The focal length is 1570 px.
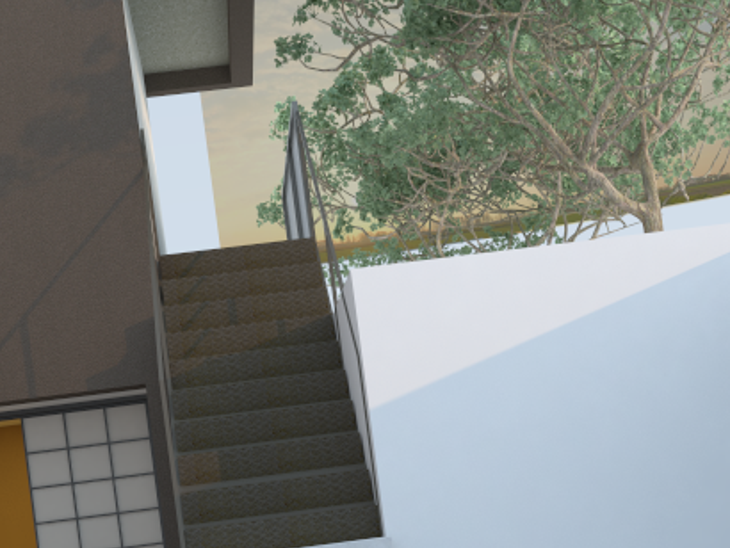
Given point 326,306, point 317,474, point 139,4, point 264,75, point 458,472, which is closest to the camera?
point 458,472

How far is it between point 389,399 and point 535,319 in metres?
0.95

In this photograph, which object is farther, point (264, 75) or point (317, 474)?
point (264, 75)

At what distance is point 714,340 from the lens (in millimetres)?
8986

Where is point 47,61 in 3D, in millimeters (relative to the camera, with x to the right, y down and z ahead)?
(-2199, -1452, 11154)

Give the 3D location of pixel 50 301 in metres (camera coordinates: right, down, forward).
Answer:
(-2.16, 0.19, 10.87)

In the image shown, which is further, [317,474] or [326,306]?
[326,306]

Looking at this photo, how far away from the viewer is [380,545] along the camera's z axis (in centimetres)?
848

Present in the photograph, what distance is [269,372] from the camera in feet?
33.4

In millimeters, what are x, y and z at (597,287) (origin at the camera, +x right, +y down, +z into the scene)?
(1313, 81, 8982)

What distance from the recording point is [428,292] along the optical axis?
29.2 feet

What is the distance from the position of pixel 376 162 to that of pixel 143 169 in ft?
20.0

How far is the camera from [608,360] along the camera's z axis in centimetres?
892

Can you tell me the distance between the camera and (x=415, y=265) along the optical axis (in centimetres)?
893

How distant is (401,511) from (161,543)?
3261mm

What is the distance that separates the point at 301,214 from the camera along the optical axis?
1270 cm

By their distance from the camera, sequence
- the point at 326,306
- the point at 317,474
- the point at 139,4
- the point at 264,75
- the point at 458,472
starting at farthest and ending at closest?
the point at 264,75 > the point at 139,4 > the point at 326,306 > the point at 317,474 > the point at 458,472

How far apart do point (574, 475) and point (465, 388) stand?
785 mm

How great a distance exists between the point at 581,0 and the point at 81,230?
4.05 m

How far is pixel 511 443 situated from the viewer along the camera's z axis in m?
8.80

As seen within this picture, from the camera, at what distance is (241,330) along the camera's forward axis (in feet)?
34.3

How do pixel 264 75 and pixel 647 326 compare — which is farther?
pixel 264 75

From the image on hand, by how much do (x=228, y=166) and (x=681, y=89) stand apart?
831cm
